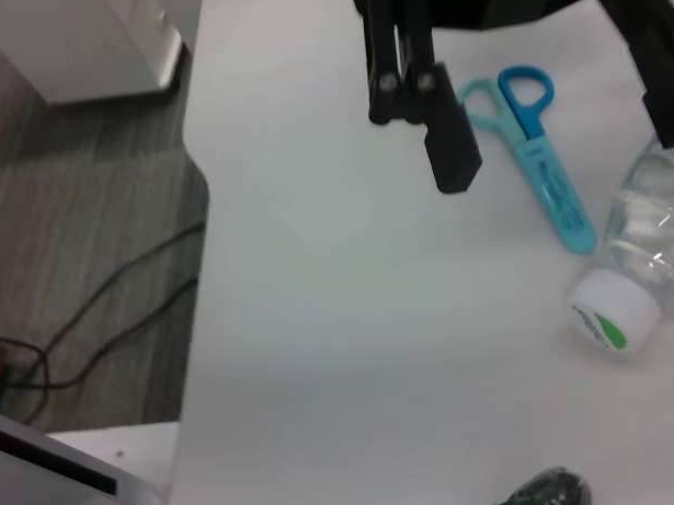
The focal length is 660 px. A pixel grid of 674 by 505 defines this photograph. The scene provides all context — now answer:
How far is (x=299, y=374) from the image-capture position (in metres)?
0.311

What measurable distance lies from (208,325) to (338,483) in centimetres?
10.7

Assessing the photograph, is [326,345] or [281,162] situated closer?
[326,345]

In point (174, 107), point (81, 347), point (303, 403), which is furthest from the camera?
point (174, 107)

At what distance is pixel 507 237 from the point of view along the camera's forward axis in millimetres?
320

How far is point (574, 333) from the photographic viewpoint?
28.7 cm

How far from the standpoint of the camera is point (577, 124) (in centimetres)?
34.4

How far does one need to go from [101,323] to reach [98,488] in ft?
2.542

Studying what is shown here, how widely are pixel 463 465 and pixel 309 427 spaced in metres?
0.069

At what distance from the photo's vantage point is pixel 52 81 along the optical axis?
1.661 meters

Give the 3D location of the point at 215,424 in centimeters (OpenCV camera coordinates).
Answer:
(-5.6, 8.0, 30.9)

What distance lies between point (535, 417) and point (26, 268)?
1513 mm

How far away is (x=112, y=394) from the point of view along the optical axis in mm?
1322

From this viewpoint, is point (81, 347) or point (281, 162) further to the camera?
point (81, 347)

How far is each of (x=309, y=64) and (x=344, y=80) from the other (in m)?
0.031

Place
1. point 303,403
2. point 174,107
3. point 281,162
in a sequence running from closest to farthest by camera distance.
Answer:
point 303,403 < point 281,162 < point 174,107

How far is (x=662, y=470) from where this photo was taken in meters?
0.250

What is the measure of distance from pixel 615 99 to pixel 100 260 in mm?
1349

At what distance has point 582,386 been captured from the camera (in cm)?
27.4

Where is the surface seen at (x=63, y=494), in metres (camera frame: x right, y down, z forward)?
(-0.261, 0.231, 0.642)

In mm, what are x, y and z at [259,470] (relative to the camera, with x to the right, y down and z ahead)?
(-34, 95, 292)

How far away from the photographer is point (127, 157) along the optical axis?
5.422 ft
